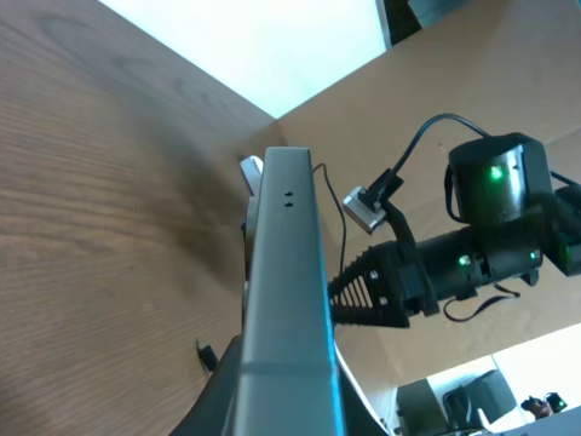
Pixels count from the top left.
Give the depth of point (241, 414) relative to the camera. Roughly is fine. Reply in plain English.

Along the camera's viewing axis, point (241, 414) is 6 cm out.

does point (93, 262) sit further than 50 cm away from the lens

no

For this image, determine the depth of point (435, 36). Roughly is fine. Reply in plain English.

The range from the camera to point (435, 36) is 100 cm.

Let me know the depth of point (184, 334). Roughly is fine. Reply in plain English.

Point (184, 334) appears at a camera distance of 38 cm.

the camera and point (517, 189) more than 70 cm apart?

no

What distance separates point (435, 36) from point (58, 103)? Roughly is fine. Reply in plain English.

In the real scene, point (435, 36) and point (58, 103) are separated by 93 cm, point to point.

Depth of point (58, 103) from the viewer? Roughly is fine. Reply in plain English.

The range from the camera to point (58, 103) is 36 cm.

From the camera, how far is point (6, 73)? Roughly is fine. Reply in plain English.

Point (6, 73) is at a depth of 32 cm.

